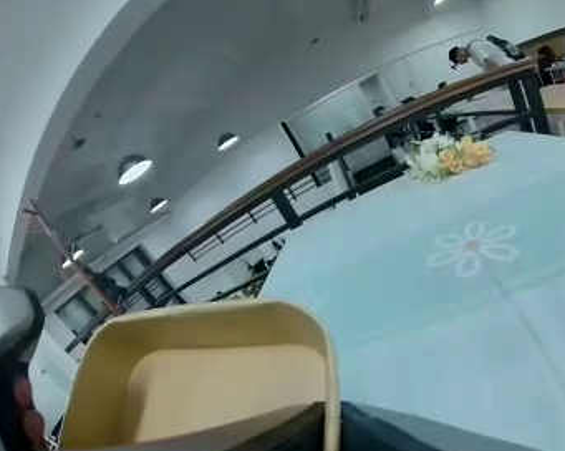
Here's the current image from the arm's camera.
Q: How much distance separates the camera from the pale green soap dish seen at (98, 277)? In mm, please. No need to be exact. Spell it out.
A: not found
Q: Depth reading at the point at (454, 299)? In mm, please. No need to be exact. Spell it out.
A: two hundred sixty-nine millimetres
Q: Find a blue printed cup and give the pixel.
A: not in the image
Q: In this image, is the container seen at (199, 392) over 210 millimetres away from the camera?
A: no
